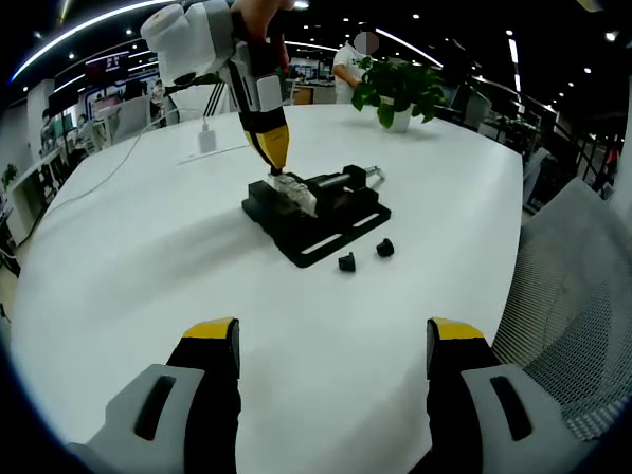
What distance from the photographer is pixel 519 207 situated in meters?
0.361

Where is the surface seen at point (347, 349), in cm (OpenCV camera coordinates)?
(2.2, 8.4, 15.0)

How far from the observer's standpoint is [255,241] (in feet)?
0.778

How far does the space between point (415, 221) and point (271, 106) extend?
0.231m

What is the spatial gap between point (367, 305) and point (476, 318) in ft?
0.370

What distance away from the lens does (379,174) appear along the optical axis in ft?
1.152

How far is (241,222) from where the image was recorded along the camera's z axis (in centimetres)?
26.1

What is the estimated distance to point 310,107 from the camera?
1106 mm

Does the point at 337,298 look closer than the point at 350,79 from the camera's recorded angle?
Yes

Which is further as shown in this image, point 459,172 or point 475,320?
point 459,172

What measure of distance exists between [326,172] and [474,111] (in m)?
5.144

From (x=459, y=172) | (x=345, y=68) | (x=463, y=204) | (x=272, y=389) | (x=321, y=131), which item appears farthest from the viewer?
(x=345, y=68)

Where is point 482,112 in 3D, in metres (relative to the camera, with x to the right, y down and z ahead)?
(3.497, -2.613, 3.224)

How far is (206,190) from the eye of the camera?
1.048 feet

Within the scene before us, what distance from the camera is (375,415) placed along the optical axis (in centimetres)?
11.0

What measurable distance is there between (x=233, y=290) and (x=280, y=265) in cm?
5.2

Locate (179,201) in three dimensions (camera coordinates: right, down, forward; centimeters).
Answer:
(-20.8, -5.1, 29.3)

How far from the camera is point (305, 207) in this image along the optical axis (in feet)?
0.734

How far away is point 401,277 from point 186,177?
0.391m

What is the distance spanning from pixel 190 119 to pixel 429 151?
106.3cm

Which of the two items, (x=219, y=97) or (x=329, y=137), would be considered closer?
(x=329, y=137)

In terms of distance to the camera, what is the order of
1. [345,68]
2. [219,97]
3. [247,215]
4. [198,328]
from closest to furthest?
[198,328]
[247,215]
[219,97]
[345,68]

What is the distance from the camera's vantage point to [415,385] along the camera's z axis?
0.124 metres
